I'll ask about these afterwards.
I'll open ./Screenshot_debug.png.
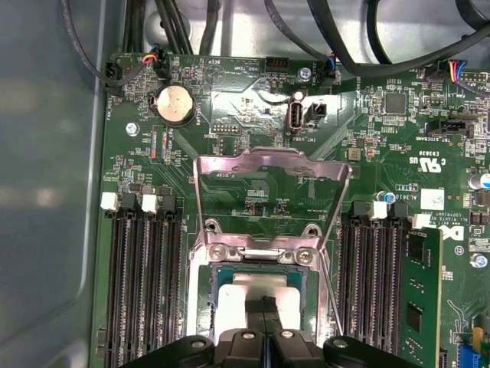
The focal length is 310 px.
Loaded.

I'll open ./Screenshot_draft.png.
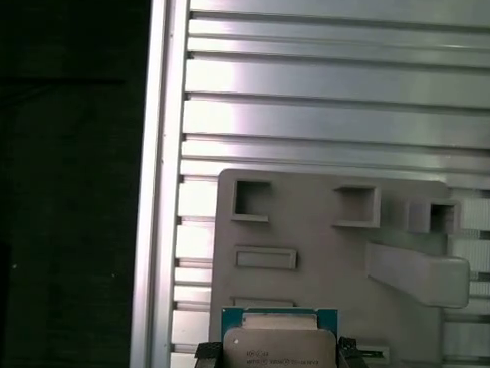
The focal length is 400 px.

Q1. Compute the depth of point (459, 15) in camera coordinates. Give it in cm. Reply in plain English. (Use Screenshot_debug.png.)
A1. The scene depth at point (459, 15) is 18.4 cm.

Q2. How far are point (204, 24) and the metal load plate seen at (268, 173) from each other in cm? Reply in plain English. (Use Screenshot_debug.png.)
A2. Going straight from point (204, 24) to the metal load plate seen at (268, 173) covers 10.3 cm.

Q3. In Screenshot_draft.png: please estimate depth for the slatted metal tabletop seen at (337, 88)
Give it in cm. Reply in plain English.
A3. The distance between the lens and the slatted metal tabletop seen at (337, 88) is 38.6 cm.

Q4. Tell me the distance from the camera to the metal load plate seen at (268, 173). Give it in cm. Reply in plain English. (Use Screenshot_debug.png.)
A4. The image puts the metal load plate seen at (268, 173) at a depth of 16.8 cm.

